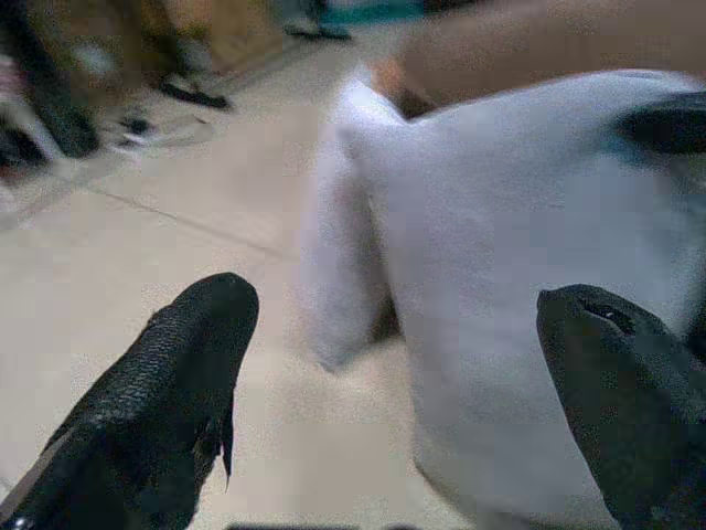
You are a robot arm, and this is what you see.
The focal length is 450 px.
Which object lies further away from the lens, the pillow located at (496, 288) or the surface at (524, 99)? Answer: pillow located at (496, 288)
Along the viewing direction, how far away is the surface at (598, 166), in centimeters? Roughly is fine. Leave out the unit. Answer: 30
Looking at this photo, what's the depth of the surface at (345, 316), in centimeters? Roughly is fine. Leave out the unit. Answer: 65
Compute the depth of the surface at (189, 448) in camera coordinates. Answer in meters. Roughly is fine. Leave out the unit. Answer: 0.07
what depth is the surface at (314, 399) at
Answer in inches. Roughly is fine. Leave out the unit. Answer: 27
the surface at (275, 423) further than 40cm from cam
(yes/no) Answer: Yes.
